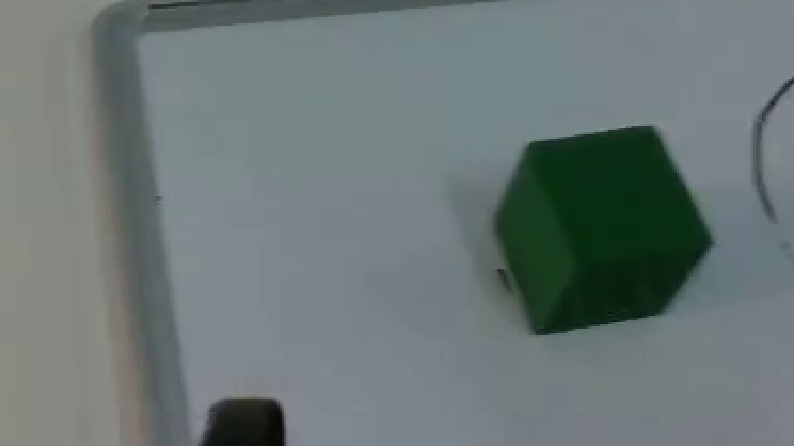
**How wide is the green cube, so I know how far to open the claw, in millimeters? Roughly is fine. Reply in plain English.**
Close to 71 mm.

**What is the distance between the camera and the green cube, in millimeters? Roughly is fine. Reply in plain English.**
426 mm.

